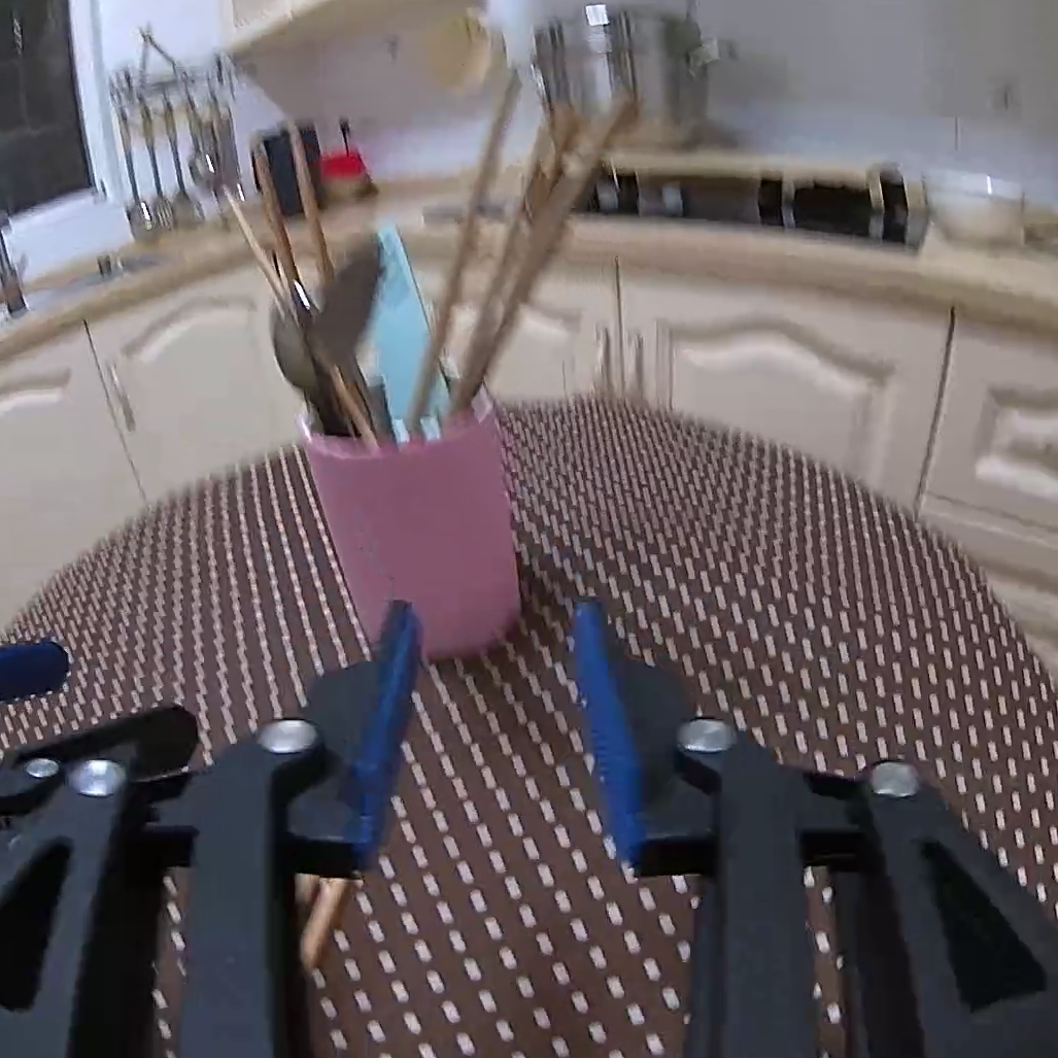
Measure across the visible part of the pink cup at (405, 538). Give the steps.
Actual span ~ 7.4 cm
Edges: (336, 551), (510, 519)
Span in pixels = sqrt((510 - 336)**2 + (551 - 519)**2) = 177 px
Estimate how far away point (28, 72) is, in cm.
115.2
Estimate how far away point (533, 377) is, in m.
0.922
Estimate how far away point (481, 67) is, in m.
1.341
